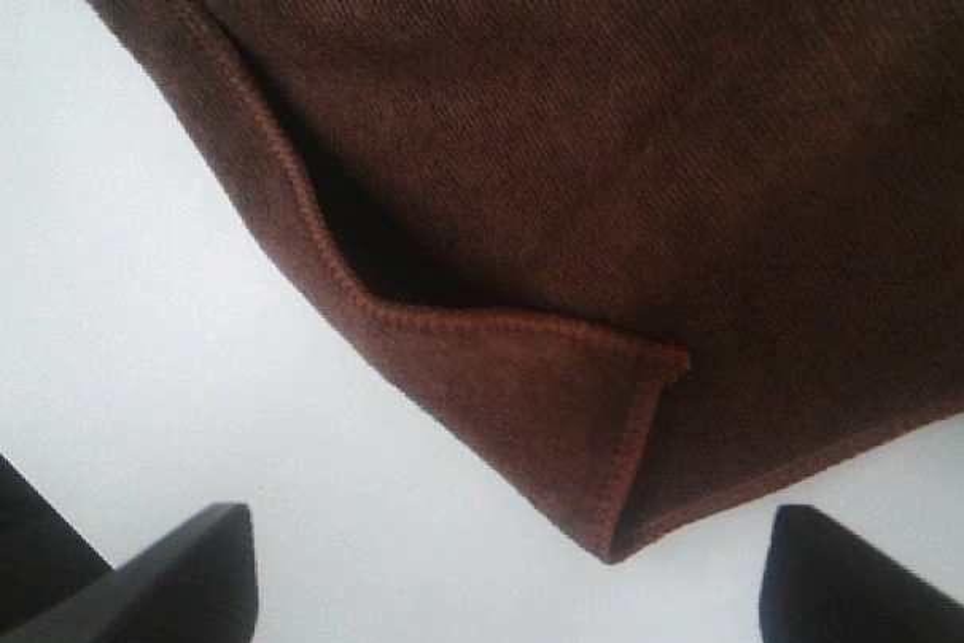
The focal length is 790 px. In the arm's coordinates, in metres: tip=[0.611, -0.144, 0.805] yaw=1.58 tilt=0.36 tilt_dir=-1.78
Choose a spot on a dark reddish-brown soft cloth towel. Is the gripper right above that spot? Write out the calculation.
Dark reddish-brown soft cloth towel: pixel (684, 250)
Where the gripper would land: (570, 469)
Error right in the picture ≈ 0.019 m
Error up in the picture ≈ 0.044 m
Picture right, in the arm's axes = (cos(yaw), sin(yaw)) = (cos(1.58), sin(1.58)) = (-0.009, 1.000)
Picture up, in the arm's axes = (-sin(yaw), cos(yaw)) = (-1.000, -0.009)
Move = error right × picture right + error up × picture up = 0.019 × (-0.009, 1.000) + 0.044 × (-1.000, -0.009) = (-0.044, 0.019) m
New position = tip + move = (0.611, -0.144) + (-0.044, 0.019) = (0.567, -0.125) m
Distance to move = √((-0.044)² + 0.019²) = 0.048 m
Lined up (within 0.02 m)? 0.048 ≥ 0.02, so no
